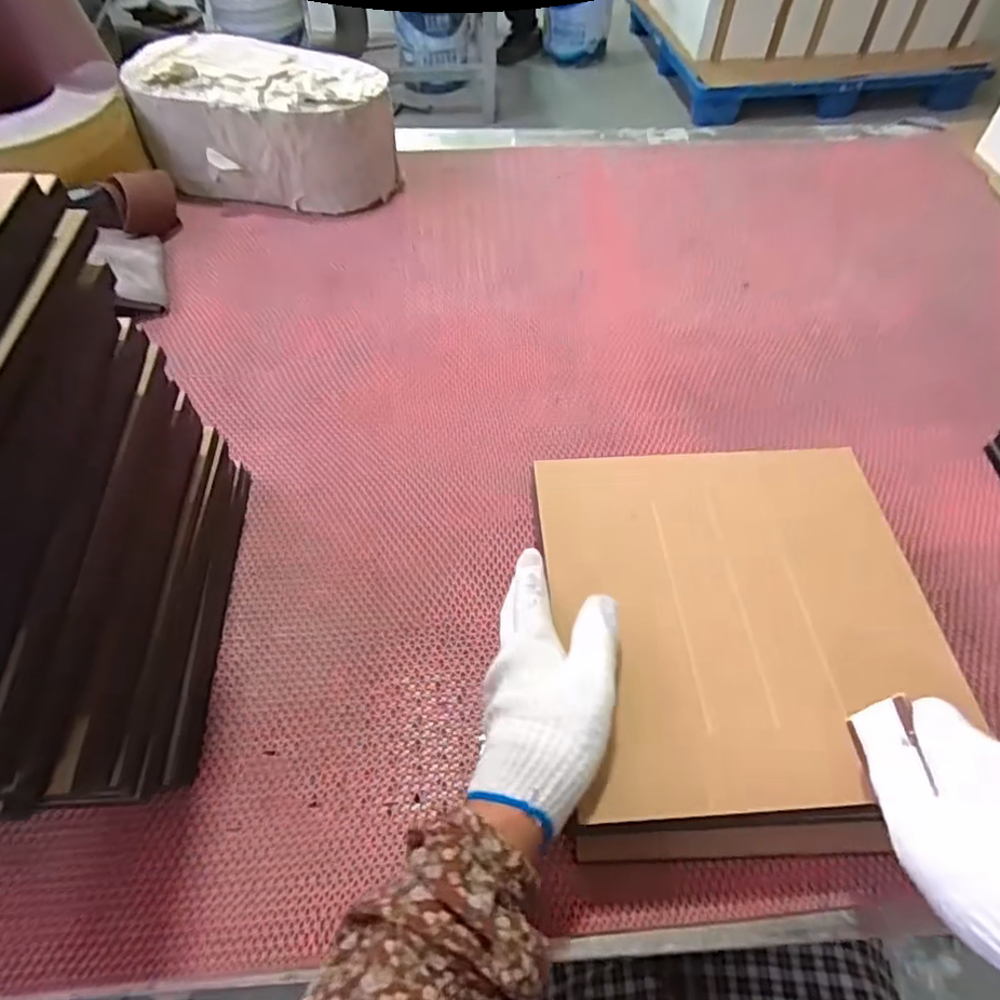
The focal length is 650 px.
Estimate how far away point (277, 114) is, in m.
0.700
